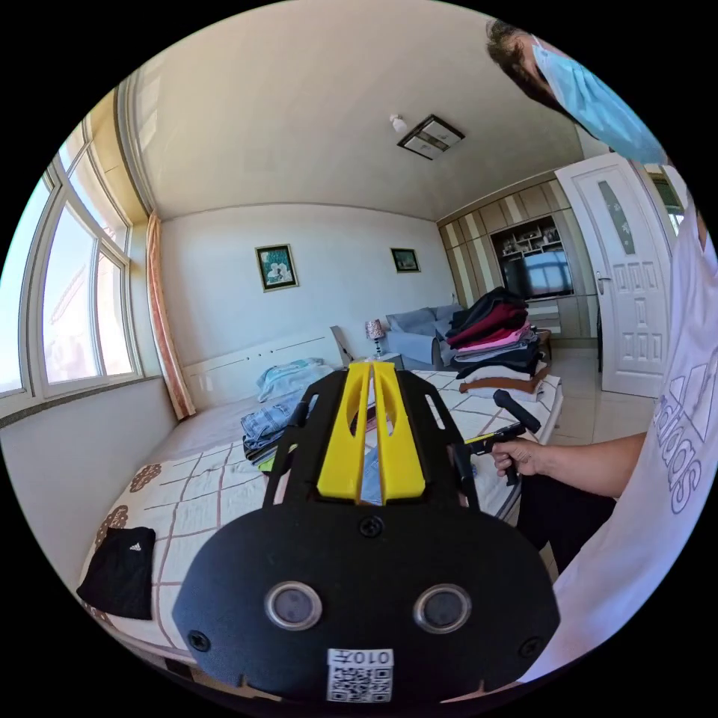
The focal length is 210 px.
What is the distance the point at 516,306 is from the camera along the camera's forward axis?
712mm

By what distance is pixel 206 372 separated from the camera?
6.967ft

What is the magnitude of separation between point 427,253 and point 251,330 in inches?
142.36

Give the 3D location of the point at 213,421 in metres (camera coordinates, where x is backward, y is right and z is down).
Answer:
(-1.560, -1.324, 0.484)

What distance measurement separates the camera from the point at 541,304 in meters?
3.149

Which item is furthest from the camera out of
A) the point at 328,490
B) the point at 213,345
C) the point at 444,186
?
the point at 444,186

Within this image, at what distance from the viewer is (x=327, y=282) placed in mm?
2880

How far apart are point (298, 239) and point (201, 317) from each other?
5.633 ft

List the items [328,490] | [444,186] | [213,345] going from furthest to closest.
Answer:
[444,186], [213,345], [328,490]

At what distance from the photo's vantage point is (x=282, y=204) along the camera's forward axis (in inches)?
99.23

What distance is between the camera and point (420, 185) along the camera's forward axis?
273.6cm

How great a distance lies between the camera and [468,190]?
286.5cm

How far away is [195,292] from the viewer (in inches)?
80.48

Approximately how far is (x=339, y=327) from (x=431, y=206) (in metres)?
3.254

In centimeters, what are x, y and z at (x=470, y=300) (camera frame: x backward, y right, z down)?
(-409.0, 235.4, -144.6)

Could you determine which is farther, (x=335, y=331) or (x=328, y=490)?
(x=335, y=331)

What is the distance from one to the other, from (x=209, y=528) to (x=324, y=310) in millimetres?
2770

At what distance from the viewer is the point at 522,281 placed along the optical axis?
3.326 metres

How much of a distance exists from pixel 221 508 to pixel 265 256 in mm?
2904

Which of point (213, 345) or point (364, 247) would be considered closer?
point (213, 345)

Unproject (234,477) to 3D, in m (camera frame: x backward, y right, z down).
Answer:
(-0.684, -0.514, 0.443)

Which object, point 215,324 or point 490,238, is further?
point 490,238

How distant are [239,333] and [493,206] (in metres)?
5.112
